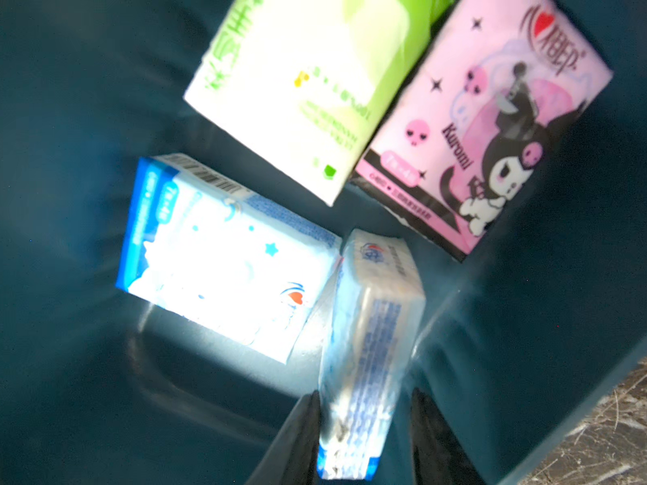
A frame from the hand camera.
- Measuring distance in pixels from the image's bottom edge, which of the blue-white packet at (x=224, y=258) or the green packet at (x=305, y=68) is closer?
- the blue-white packet
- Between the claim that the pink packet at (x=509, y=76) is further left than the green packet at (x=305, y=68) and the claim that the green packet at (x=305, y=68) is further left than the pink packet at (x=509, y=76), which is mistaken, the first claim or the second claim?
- the first claim
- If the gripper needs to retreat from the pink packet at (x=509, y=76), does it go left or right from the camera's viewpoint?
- left
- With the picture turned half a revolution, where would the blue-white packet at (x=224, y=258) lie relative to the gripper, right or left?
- right
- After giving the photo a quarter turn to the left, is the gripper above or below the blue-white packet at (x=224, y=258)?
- above
